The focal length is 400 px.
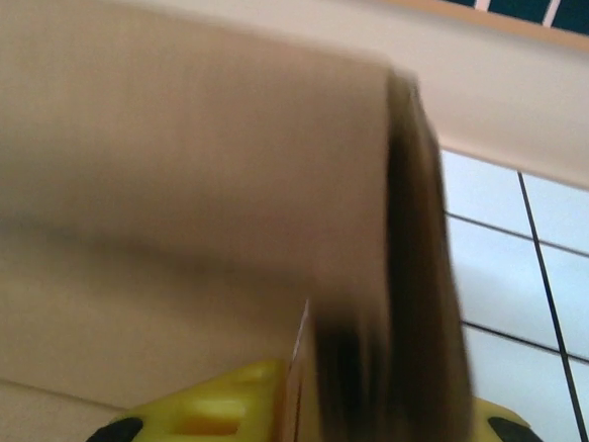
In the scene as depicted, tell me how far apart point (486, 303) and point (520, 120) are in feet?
0.723

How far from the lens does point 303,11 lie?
37.4cm

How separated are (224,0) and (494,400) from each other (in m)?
0.396

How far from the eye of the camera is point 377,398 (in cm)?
6.9

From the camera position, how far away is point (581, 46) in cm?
32.8

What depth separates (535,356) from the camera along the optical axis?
0.218 metres

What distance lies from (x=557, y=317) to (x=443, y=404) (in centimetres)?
22.5

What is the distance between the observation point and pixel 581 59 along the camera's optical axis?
0.333 meters

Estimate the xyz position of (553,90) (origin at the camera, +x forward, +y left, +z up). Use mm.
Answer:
(352, -232, 117)

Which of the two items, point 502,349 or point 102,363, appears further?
point 502,349

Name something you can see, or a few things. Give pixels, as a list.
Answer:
- box [184, 186]

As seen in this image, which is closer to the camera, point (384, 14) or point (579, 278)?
point (579, 278)

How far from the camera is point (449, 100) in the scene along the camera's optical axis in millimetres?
382

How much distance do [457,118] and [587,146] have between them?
12.4 centimetres

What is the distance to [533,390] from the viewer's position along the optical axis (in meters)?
0.202

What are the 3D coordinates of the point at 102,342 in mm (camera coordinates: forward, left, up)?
(122, 59, -37)

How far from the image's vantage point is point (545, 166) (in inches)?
15.33

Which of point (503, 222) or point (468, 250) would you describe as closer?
point (468, 250)
